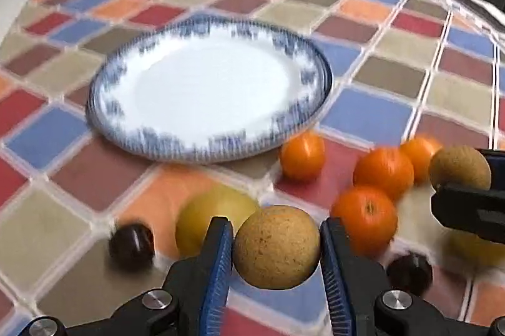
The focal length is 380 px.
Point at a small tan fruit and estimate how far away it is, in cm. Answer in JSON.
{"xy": [274, 254], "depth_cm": 10.5}
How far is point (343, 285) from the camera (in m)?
0.09
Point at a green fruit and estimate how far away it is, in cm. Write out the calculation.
Location: (223, 201)
Endpoints: (175, 236), (248, 196)
Size in pixels = sqrt((248 - 175)**2 + (236 - 196)**2) = 83 px
Actual size ~ 4.3 cm
Distance = focal length * actual size / size in pixels = 380 * 4.3 / 83 = 19.7 cm
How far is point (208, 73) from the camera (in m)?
0.35
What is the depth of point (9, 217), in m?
0.22
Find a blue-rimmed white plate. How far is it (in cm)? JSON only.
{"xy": [202, 88], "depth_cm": 33.5}
